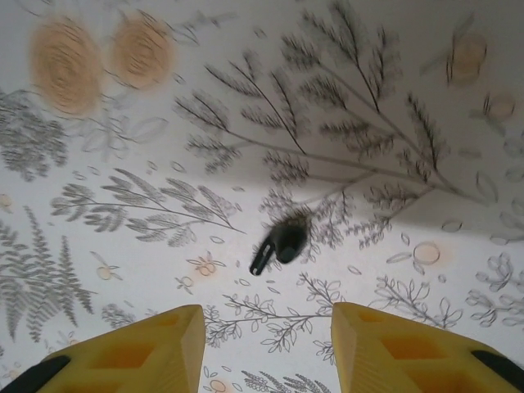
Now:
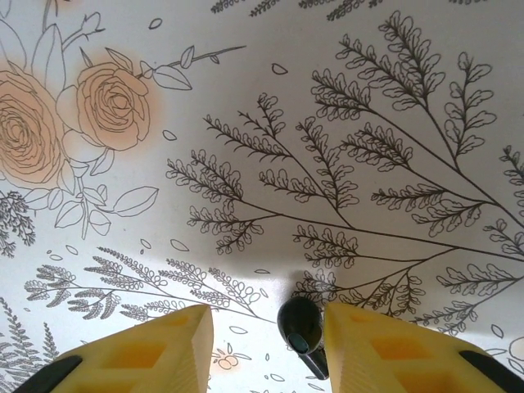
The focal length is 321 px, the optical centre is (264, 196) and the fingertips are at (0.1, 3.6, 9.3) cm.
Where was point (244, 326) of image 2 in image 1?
[222, 236]
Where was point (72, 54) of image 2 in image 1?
[115, 14]
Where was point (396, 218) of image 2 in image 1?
[336, 146]
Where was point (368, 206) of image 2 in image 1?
[316, 137]
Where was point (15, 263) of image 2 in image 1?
[47, 182]
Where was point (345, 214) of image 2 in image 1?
[301, 143]
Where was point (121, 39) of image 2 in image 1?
[151, 4]
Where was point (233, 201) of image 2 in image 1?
[221, 131]
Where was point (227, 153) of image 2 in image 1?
[219, 93]
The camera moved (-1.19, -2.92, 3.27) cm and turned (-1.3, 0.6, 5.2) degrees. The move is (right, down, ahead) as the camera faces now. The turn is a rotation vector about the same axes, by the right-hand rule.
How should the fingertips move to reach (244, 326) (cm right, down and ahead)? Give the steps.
Match in image 1: (222, 236)
Lens distortion: small
With the camera's turn undone = (222, 236) rotated by (1.3, -0.6, -5.2) degrees = (222, 232)
Disparity in y = 232 - 326 = -94 px
Pixels from centre = 232 - 196 = 36 px
Depth = (focal length · move down - pixels from centre · move ahead) / disparity = (321 · (-2.92) - 36 · 3.27) / (-94) = (-937.32 - 117.72) / (-94) = -1055.04 / (-94) = 11.2 cm
Right of the camera = (x - centre x) · depth / focal length = (244 - 264) · 11.2 / 321 = -0.7 cm
Down from the camera = (y - centre y) · depth / focal length = (326 - 196) · 11.2 / 321 = 4.5 cm
From the fingertips = (right, down, depth) - fingertips = (-0.7, 4.5, 11.2) - (0.1, 3.6, 9.3) = (-0.8, 0.9, 1.9) cm
Would the fingertips close on that exact spot? maybe
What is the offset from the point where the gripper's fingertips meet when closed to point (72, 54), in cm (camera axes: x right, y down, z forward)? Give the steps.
Match in image 1: (115, 14)
Lens distortion: small
With the camera's turn undone = (115, 14) rotated by (1.3, -0.6, -5.2) degrees = (92, 18)
Disparity in y = 18 - 54 = -36 px
Pixels from centre = 18 - 196 = -178 px
Depth = (focal length · move down - pixels from centre · move ahead) / disparity = (321 · (-2.92) - (-178) · 3.27) / (-36) = (-937.32 - (-582.06)) / (-36) = -355.26 / (-36) = 9.9 cm
Right of the camera = (x - centre x) · depth / focal length = (72 - 264) · 9.9 / 321 = -5.9 cm
Down from the camera = (y - centre y) · depth / focal length = (54 - 196) · 9.9 / 321 = -4.4 cm
From the fingertips = (right, down, depth) - fingertips = (-5.9, -4.4, 9.9) - (0.1, 3.6, 9.3) = (-6.0, -8.0, 0.6) cm
Would the fingertips close on that exact spot? no
